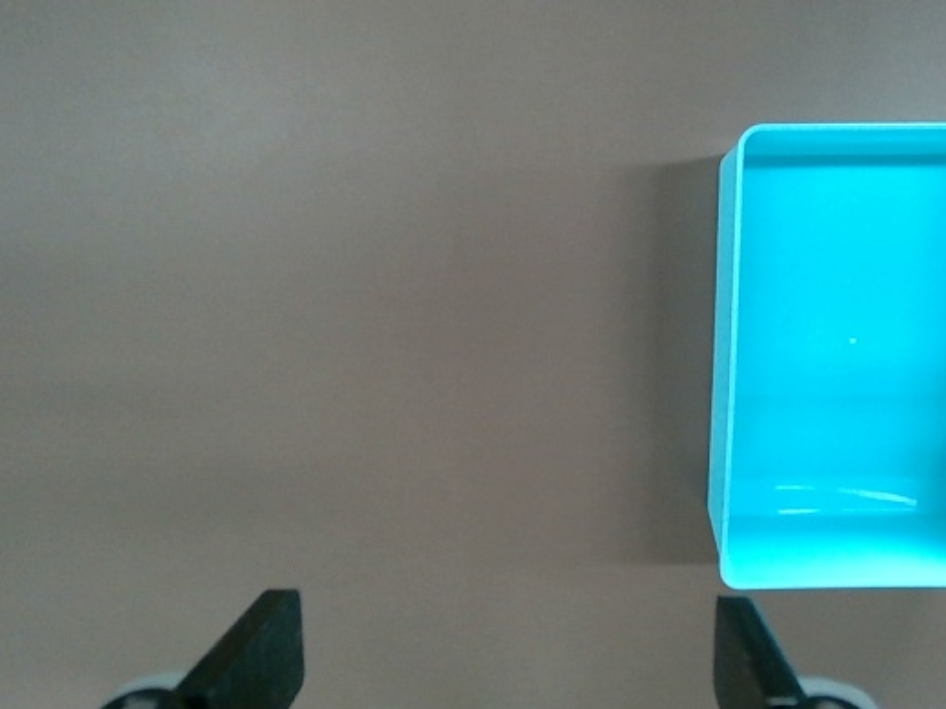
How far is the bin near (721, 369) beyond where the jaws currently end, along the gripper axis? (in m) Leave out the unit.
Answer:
0.366
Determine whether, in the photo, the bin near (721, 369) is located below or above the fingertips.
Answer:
above
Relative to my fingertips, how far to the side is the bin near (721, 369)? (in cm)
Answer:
13.4 to the right
